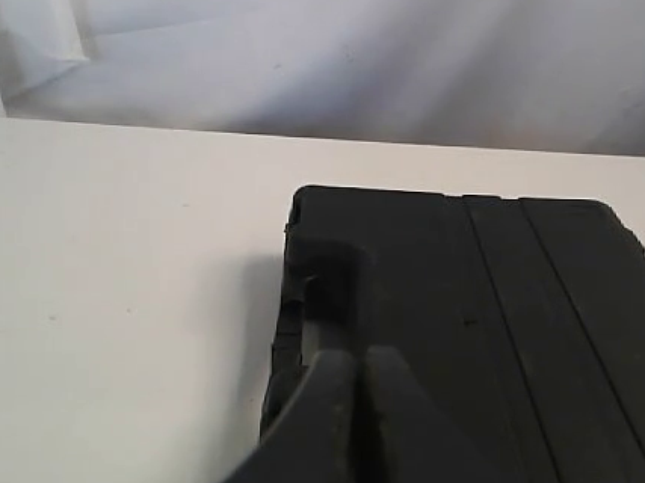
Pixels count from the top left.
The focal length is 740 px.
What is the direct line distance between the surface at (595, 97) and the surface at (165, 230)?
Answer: 487 millimeters.
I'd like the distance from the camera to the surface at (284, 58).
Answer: 742 millimeters.
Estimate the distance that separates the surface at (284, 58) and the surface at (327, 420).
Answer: 683 millimeters.
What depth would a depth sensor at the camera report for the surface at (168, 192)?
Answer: 586 millimeters.
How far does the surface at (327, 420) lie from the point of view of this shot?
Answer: 92 millimeters.
